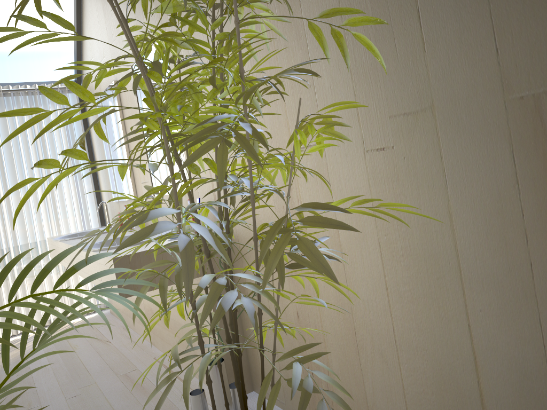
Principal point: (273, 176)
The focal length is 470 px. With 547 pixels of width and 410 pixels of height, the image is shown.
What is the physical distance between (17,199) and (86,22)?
5.25 feet

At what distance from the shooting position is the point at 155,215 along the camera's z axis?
71 cm

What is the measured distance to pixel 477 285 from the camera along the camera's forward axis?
112cm

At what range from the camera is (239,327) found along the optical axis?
2238 mm

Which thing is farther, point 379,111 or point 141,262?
point 141,262

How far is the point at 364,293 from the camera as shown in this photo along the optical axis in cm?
147

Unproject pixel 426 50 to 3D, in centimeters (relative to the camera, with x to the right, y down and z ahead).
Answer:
(37, -30, 114)

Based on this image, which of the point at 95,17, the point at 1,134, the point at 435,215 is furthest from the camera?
the point at 1,134

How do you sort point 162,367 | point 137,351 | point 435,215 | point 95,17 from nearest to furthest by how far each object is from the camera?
point 435,215 < point 162,367 < point 137,351 < point 95,17

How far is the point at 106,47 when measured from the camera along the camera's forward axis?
139 inches

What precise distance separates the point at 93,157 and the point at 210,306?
3969mm

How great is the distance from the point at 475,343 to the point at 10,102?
407 centimetres

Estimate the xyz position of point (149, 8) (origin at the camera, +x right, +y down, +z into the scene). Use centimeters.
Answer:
(-70, -94, 265)

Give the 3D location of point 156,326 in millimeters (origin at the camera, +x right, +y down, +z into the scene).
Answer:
(-751, 963, 3027)

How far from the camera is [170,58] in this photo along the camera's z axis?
3.16ft

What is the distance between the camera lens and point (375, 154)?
134cm

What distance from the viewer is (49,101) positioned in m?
4.21

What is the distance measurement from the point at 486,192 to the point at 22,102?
4045mm

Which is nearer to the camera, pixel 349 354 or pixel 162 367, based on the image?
pixel 349 354

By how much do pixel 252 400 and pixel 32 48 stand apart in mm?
13818

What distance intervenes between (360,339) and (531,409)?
0.55 m

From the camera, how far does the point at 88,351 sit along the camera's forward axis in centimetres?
326
